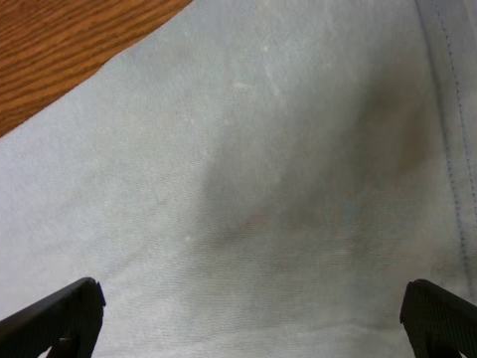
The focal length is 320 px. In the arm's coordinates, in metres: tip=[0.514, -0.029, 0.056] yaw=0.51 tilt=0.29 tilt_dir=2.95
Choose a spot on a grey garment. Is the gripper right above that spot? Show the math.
Grey garment: pixel (271, 172)
Where the gripper would land: (280, 223)
Error right in the image: about -0.005 m
Error up in the image: about 0.024 m
Image right, in the arm's axes = (cos(yaw), sin(yaw)) = (cos(0.51), sin(0.51)) = (0.873, 0.488)
Image up, in the arm's axes = (-sin(yaw), cos(yaw)) = (-0.488, 0.873)
Move = error right * image right + error up * image up = -0.005 * (0.873, 0.488) + 0.024 * (-0.488, 0.873) = (-0.016, 0.019) m
New position = tip + move = (0.514, -0.029) + (-0.016, 0.019) = (0.498, -0.010) m
Length of the move = sqrt((-0.016)^2 + 0.019^2) = 0.025 m
Lined up (within 0.02 m)? 0.025 >= 0.02, so no
